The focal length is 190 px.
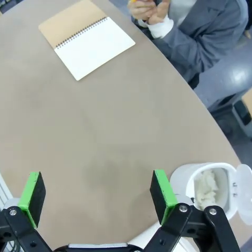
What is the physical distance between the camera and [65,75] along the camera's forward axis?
0.518 m

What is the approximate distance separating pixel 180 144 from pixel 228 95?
51.45 inches

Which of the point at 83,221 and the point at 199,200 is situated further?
the point at 83,221

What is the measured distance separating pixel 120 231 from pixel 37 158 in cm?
29.5

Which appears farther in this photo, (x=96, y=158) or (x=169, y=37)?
(x=169, y=37)

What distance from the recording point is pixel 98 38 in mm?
543

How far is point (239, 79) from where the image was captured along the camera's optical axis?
1.549 metres

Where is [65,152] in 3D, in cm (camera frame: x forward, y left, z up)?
(47.8, 15.6, -7.0)

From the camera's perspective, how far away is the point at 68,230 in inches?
17.27

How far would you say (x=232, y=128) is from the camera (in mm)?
1089

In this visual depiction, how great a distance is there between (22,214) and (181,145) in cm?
45.6

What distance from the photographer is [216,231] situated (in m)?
0.076

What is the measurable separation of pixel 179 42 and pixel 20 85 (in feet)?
1.621

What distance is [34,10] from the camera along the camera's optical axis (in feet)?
1.867

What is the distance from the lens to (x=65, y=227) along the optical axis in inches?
17.33

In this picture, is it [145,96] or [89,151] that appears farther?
[145,96]

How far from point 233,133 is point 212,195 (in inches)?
33.32

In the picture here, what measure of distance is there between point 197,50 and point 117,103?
296mm

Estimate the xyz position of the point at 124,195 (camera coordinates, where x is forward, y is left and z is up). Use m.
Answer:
(0.463, 0.003, -0.176)

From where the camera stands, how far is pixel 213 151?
49.1 centimetres

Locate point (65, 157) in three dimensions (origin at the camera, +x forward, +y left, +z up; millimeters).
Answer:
(476, 157, -83)
